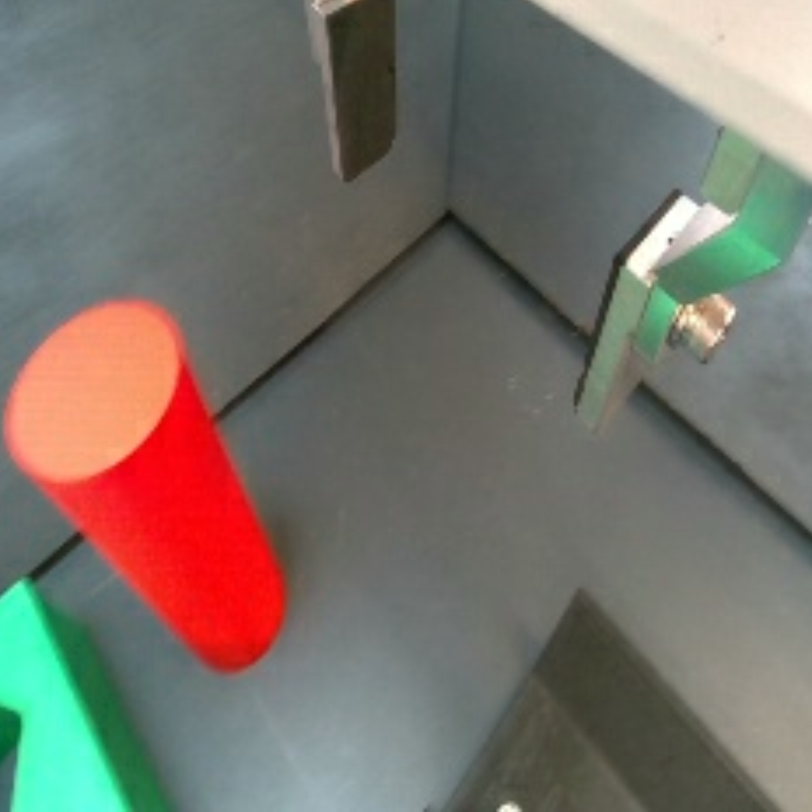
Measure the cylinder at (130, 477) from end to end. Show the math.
Physical size ≈ 14.3 cm
Opposite edges: (67, 326), (211, 668)
Apparent size = sqrt((211 - 67)^2 + (668 - 326)^2) = 371 px
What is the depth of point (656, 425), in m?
0.335
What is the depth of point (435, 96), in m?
0.406
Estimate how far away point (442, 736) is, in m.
0.257
